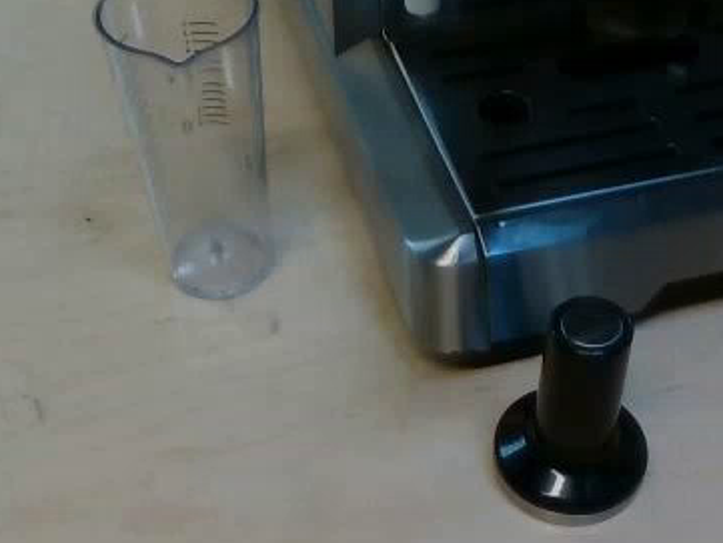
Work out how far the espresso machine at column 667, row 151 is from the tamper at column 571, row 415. Just about 114 millimetres.
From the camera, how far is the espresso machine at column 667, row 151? 425 millimetres from the camera.
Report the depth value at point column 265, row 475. About 397 millimetres from the camera.
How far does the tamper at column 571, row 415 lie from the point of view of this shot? About 363 millimetres.
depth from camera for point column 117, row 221 Its depth is about 489 millimetres.
